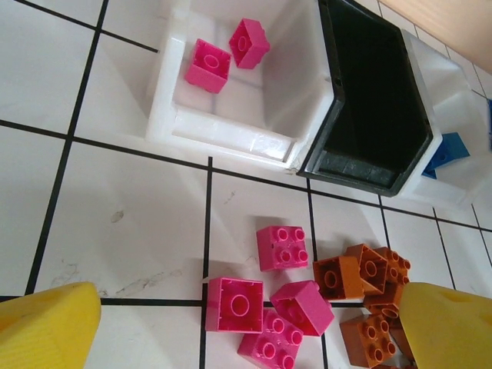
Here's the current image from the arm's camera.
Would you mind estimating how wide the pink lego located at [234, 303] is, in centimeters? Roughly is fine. 3
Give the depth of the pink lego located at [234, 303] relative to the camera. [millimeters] 192
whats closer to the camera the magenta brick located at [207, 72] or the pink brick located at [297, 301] pink brick
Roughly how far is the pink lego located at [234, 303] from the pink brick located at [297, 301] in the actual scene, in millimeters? 42
